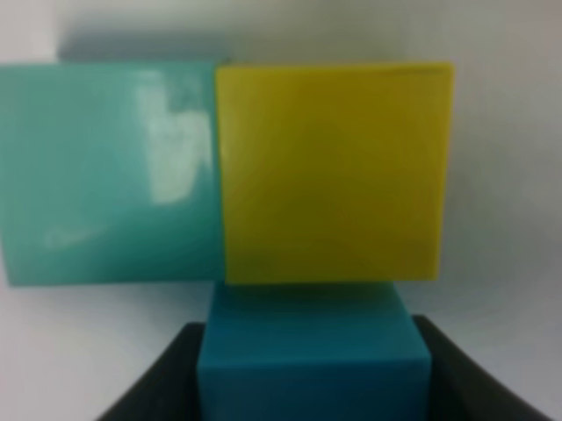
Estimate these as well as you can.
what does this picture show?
a close-up of a yellow block and two teal or blue-green blocks on a pale surface, with dark gripper parts at the bottom.
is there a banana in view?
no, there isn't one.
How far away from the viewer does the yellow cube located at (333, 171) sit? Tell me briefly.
The yellow cube located at (333, 171) sits about 103mm away.
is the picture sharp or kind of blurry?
it's fairly blurry, with soft edges throughout.
